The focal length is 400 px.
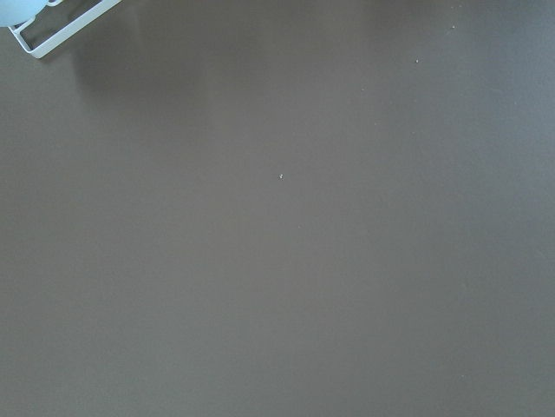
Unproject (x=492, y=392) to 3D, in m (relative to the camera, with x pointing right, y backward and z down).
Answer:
(0.209, -0.392, 0.177)

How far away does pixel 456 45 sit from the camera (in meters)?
0.39

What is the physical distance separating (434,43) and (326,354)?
1.046 ft

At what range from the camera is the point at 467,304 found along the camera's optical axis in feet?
1.29

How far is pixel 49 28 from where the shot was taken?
1.268ft

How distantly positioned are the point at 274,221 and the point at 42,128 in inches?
9.52

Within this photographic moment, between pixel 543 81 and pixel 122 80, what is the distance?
0.41 meters

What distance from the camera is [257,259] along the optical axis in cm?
39.1

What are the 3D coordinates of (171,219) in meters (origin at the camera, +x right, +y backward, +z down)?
(-0.103, -0.390, 0.008)

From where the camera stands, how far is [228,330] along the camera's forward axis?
1.280 feet

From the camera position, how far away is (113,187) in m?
0.39

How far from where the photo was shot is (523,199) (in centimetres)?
39.3

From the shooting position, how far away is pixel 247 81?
0.39 meters

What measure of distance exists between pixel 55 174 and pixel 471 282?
1.365 ft

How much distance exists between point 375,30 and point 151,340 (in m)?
0.37

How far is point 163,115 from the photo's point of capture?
39.0 centimetres

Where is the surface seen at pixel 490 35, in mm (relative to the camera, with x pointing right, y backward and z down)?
(208, -393, -172)

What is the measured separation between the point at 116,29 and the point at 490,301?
1.472ft
